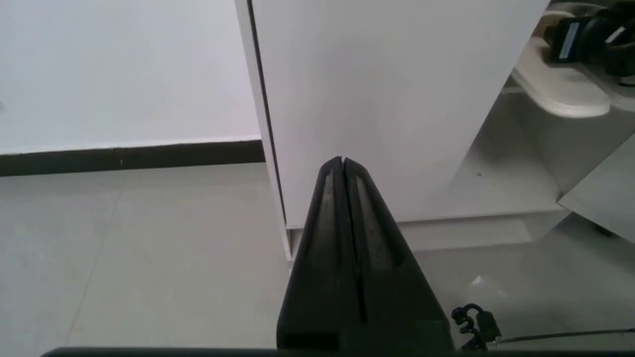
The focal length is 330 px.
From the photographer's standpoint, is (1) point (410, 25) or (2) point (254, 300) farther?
(2) point (254, 300)

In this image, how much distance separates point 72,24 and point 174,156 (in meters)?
0.264

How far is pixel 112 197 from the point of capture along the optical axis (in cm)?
63.4

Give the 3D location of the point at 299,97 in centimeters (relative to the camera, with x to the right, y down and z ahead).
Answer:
(-1.3, -7.6, 29.2)

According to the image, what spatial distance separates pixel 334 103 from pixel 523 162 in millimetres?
394

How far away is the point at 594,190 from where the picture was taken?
43.0cm

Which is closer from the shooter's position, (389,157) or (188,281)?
(389,157)

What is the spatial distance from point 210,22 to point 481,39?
0.368 m

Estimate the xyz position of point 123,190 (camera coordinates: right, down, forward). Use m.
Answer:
(-0.379, 0.018, 0.644)

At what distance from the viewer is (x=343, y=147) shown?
13.67 inches

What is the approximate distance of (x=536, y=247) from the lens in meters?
0.593

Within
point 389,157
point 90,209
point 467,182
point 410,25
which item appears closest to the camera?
point 410,25

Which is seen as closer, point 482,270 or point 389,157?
point 389,157

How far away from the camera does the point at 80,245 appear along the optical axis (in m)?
0.582

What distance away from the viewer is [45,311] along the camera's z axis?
0.521 meters

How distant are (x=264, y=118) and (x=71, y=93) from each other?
0.432 m

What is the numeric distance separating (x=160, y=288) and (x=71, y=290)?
0.484ft

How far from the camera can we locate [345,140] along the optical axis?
339 mm

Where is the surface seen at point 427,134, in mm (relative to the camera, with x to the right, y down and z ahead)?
(121, -51, 342)

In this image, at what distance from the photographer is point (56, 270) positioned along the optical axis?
0.557 meters

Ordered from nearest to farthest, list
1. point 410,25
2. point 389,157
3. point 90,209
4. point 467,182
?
point 410,25, point 389,157, point 467,182, point 90,209

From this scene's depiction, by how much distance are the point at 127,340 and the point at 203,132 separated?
369 millimetres

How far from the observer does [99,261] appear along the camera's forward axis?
0.566 m
